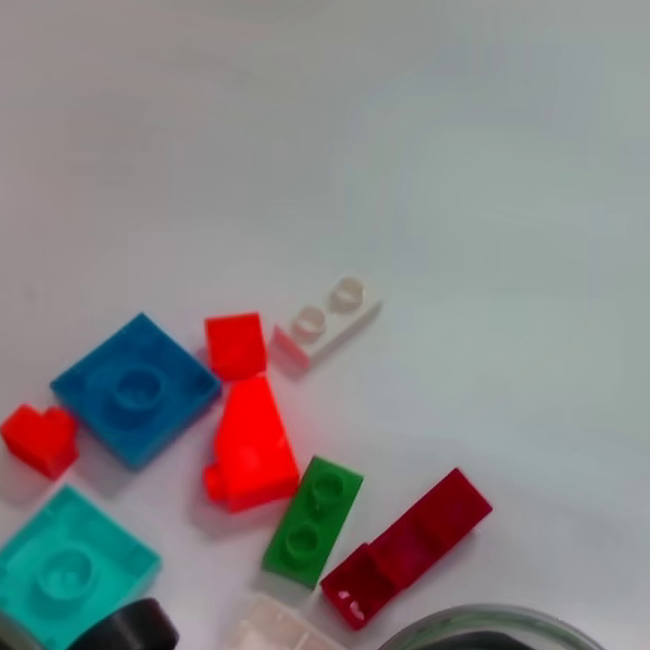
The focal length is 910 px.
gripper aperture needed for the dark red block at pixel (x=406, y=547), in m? 0.015 m.
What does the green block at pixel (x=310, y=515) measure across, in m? 0.015 m.
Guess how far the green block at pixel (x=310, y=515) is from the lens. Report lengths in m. 0.242 m.
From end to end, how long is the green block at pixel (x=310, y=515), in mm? 32 mm.
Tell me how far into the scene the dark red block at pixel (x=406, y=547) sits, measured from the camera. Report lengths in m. 0.243 m.
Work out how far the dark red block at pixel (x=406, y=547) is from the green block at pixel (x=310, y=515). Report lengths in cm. 2.7 cm.
